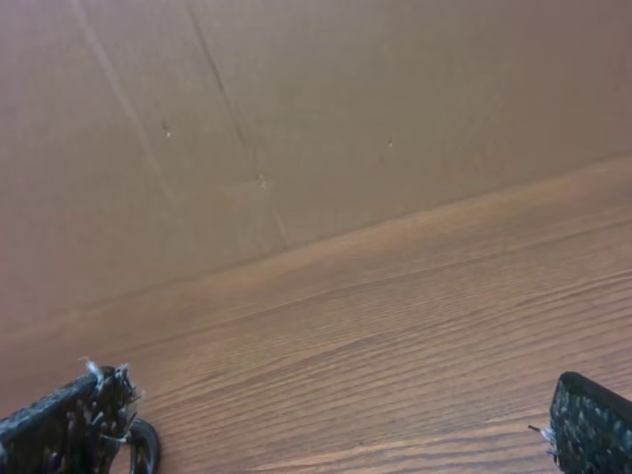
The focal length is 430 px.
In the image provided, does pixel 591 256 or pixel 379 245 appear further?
pixel 379 245

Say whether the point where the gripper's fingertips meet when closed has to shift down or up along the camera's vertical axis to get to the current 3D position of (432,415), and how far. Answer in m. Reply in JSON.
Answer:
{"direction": "down", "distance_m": 0.096}

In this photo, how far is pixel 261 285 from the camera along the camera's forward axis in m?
0.594

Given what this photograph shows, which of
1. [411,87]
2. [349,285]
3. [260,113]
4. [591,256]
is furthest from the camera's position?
[260,113]

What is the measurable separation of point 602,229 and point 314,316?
0.322 meters

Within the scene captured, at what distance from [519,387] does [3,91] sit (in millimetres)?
719

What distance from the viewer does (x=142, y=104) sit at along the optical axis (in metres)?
0.598

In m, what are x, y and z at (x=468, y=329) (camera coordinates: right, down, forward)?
(0.135, 0.082, 0.370)

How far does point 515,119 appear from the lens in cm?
55.3

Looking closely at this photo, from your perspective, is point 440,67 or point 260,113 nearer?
point 440,67

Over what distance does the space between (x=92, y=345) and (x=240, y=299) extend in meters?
0.222

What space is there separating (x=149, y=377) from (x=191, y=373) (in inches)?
2.27

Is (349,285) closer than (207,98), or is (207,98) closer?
(349,285)

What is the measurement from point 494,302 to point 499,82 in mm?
309

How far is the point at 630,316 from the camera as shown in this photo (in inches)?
12.46

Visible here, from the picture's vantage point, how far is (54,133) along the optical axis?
626 millimetres

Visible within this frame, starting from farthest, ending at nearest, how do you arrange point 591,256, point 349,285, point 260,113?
point 260,113 → point 349,285 → point 591,256

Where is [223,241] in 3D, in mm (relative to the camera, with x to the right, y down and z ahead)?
(-142, 7, 675)

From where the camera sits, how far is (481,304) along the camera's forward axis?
394 mm

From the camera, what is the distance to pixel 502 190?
0.590 meters

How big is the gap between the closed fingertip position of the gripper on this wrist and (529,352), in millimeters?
286

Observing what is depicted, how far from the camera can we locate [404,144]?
584mm

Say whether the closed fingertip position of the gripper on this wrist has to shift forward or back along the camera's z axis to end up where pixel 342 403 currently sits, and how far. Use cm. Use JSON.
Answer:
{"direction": "forward", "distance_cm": 25.5}

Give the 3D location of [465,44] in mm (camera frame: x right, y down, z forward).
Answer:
(189, -243, 523)

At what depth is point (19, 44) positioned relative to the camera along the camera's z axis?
580 millimetres

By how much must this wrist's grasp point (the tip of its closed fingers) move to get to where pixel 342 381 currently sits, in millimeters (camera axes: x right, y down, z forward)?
(18, 91, 278)

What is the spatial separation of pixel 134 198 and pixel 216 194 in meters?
0.125
